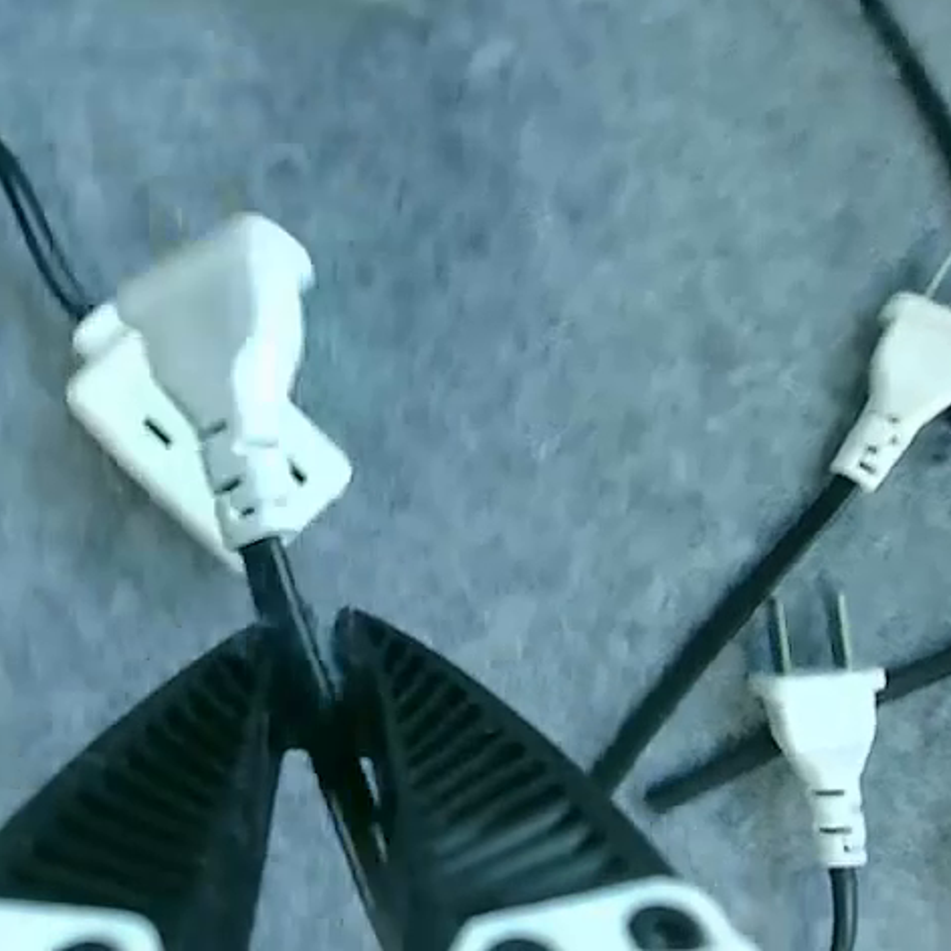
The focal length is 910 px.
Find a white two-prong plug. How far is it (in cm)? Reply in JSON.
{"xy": [822, 709], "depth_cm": 17.8}
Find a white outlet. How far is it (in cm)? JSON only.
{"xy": [118, 400], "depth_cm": 16.3}
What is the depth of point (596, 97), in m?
0.19
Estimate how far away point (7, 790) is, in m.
0.18
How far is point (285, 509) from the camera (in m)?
0.11
